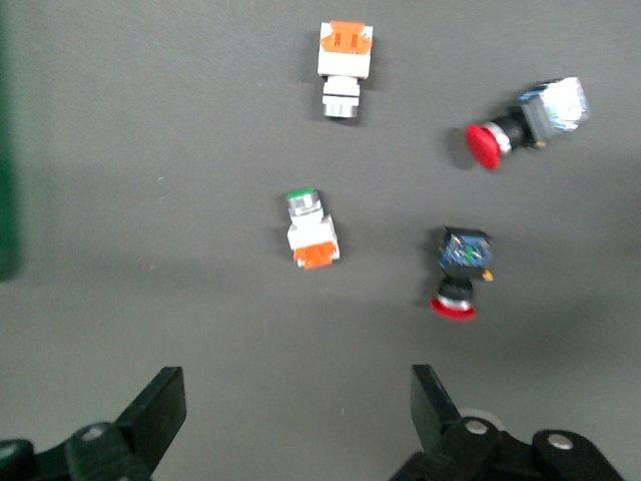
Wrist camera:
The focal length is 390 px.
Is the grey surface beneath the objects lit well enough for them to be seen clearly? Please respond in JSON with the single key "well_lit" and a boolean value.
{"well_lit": true}
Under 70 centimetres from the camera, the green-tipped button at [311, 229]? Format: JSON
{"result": true}
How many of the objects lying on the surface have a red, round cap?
Two of the objects have a red, round cap.
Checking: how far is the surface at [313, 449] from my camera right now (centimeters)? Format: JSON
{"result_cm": 43.2}
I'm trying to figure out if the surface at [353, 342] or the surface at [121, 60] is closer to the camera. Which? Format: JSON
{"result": "surface at [121, 60]"}
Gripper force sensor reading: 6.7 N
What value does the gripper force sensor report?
The gripper force sensor reports 6.7 N.
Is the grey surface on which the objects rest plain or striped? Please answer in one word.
Plain
